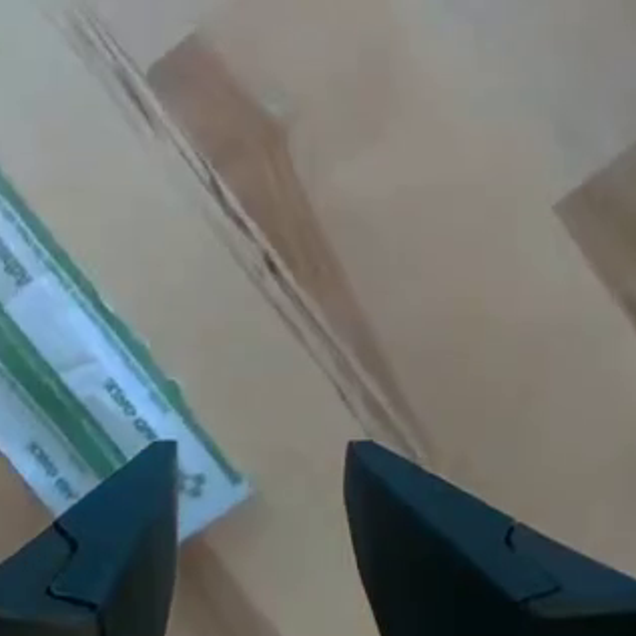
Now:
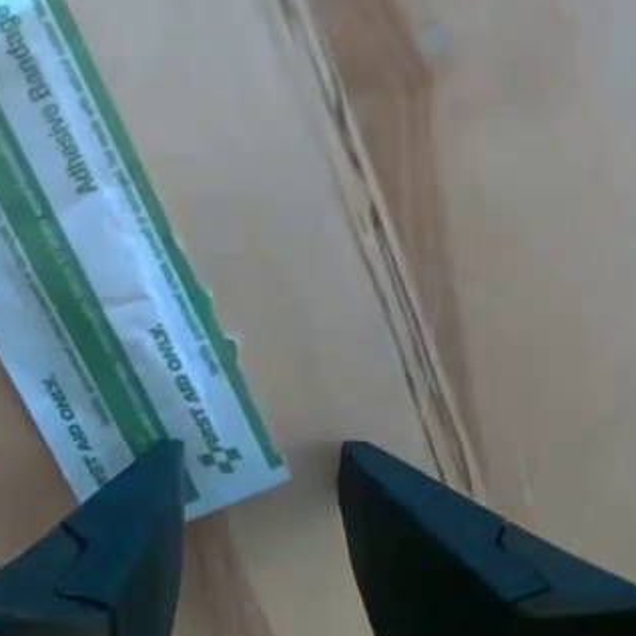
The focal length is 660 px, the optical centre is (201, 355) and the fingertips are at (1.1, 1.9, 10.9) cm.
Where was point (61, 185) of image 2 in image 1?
[3, 282]
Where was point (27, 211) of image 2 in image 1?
out of view
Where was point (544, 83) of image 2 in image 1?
[381, 114]
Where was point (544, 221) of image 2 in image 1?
[418, 227]
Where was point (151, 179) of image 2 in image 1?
[74, 260]
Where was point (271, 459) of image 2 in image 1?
[232, 478]
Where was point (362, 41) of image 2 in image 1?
[217, 120]
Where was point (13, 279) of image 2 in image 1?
out of view
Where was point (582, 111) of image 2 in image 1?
[421, 128]
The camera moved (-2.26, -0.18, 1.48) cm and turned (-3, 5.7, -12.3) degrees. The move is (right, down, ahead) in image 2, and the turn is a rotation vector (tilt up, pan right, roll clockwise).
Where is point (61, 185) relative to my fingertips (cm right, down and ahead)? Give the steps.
In image 1: (3, 282)
Lens distortion: small
Corrected for the turn = (3, 282) rotated by (3, -5.7, 12.3) degrees = (-48, 194)
Shift in x = -48 - 61 = -109 px
Pixels from centre = -48 - 201 = -249 px
Depth = (focal length * move right - pixels from centre * move ahead) / shift = (660 * (-2.26) - (-249) * 1.48) / (-109) = (-1491.6 - (-368.52)) / (-109) = -1123.08 / (-109) = 10.3 cm
Right of the camera = (x - centre x) * depth / focal length = (61 - 201) * 10.3 / 660 = -2.2 cm
Down from the camera = (y - centre y) * depth / focal length = (185 - 355) * 10.3 / 660 = -2.7 cm
From the fingertips = (right, down, depth) - fingertips = (-2.2, -2.7, 10.3) - (1.1, 1.9, 10.9) = (-3.3, -4.6, -0.6) cm
Between the fingers? no
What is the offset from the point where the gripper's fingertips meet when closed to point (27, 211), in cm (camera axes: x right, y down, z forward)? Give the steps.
In image 1: out of view, so can't triangulate
Depth: about 10.4 cm
Right of the camera = (x - centre x) * depth / focal length = (27 - 201) * 10.4 / 660 = -2.7 cm
Down from the camera = (y - centre y) * depth / focal length = (211 - 355) * 10.4 / 660 = -2.3 cm
From the fingertips = (right, down, depth) - fingertips = (-2.7, -2.3, 10.4) - (1.1, 1.9, 10.9) = (-3.8, -4.2, -0.5) cm
Between the fingers? no
